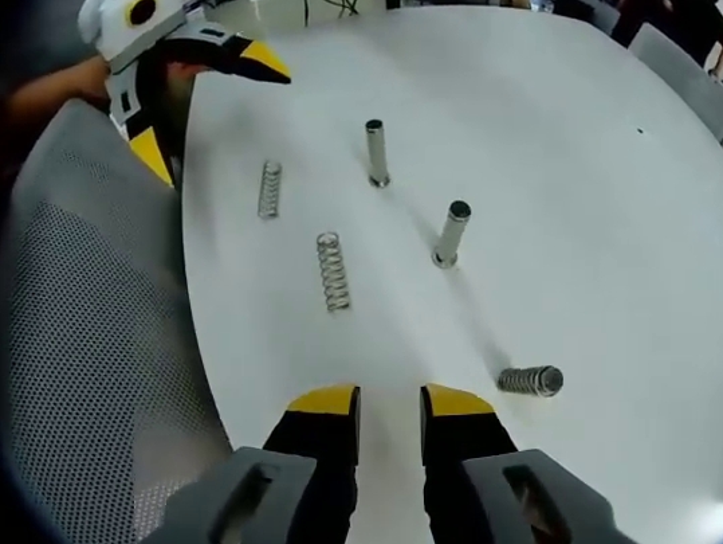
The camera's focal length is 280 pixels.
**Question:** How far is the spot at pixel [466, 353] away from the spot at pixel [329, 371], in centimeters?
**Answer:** 8.5 cm or so.

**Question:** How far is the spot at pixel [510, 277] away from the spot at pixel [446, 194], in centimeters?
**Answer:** 8.0 cm or so.

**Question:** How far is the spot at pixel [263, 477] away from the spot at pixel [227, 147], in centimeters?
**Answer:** 30.6 cm or so.

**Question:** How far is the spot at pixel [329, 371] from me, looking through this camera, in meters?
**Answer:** That's 0.168 m.

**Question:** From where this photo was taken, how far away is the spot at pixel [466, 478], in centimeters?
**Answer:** 5.1 cm or so.

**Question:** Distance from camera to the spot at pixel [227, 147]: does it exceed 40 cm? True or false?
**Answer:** false

